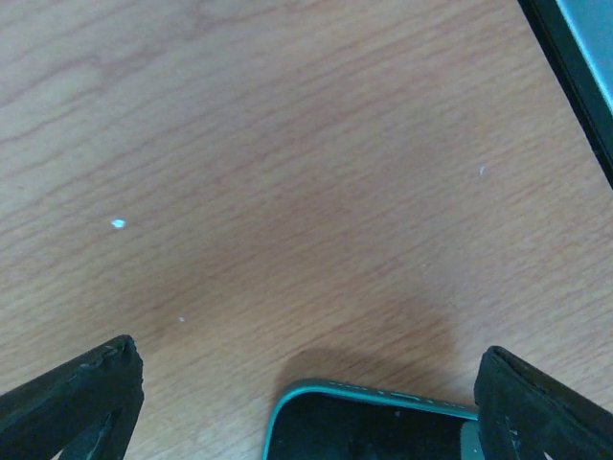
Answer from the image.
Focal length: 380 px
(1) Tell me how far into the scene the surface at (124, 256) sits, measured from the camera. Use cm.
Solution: 10.7 centimeters
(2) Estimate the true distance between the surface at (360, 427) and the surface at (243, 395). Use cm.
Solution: 3.4 centimeters
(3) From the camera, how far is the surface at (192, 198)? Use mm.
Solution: 107 millimeters
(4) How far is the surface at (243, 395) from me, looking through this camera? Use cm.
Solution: 10.7 centimeters
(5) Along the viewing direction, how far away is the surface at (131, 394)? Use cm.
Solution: 9.1 centimeters
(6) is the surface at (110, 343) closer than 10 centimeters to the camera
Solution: yes
